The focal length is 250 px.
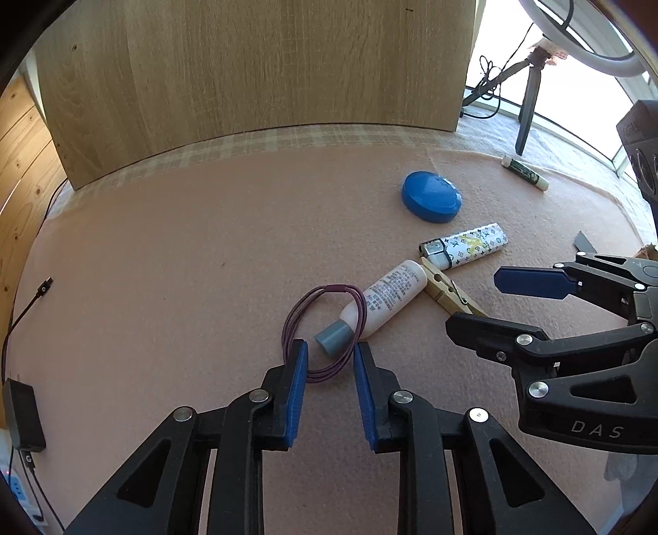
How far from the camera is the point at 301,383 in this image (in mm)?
92

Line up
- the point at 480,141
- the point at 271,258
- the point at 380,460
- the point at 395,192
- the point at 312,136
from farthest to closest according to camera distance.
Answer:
1. the point at 480,141
2. the point at 312,136
3. the point at 395,192
4. the point at 271,258
5. the point at 380,460

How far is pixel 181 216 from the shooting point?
0.179 meters

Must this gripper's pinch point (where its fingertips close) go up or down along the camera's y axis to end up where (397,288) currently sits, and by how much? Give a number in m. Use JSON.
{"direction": "up", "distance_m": 0.031}

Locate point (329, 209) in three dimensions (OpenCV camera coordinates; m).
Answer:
(-0.001, -0.053, 0.183)

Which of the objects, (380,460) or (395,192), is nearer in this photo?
(380,460)

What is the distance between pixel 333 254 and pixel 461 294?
8.6 cm

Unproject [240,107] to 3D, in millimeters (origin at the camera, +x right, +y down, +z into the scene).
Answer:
(-96, -185, 211)

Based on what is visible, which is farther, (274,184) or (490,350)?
(274,184)

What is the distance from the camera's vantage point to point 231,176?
0.659 ft

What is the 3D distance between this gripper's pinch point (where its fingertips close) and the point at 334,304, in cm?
2.8

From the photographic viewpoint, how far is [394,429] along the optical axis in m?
0.066

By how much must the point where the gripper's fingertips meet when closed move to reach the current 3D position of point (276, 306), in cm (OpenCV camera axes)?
(-3.1, -2.0, 1.6)

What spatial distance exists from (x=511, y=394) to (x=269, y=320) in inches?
6.45

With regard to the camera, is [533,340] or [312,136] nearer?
[533,340]

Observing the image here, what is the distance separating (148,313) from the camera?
0.460 feet

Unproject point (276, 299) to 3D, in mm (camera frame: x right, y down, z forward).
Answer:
(-33, 11, 149)

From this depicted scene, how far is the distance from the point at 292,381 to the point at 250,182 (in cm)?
17.3

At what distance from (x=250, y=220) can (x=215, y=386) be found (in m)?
0.116

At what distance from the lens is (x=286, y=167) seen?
20.6 centimetres

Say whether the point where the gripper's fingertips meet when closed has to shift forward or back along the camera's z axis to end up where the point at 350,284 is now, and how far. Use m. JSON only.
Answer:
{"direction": "forward", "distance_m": 0.024}

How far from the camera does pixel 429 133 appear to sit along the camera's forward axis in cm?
25.1

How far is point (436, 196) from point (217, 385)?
0.655ft

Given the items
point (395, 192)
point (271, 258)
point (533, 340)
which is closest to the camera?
point (533, 340)

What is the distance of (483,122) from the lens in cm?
29.4

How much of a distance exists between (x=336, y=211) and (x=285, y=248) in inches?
1.88

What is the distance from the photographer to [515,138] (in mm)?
290
